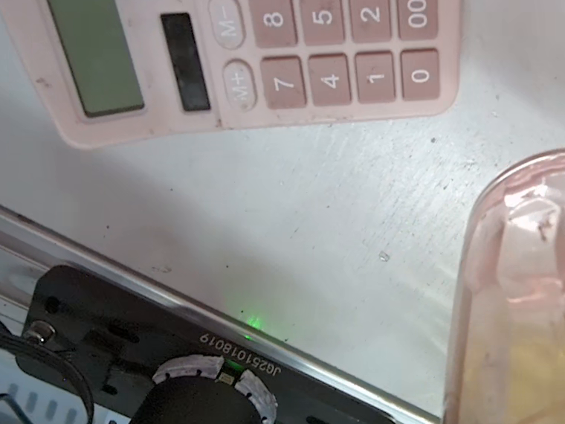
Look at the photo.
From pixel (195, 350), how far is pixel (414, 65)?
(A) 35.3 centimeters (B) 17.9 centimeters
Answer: (B)
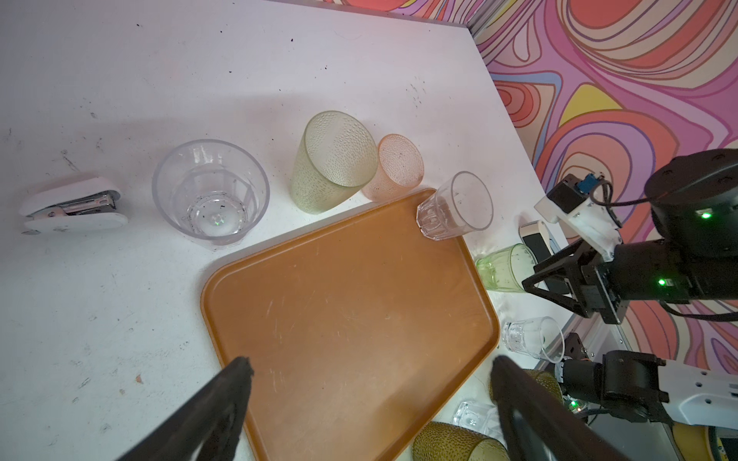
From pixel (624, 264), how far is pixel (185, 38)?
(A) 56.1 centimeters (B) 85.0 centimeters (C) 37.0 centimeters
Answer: (A)
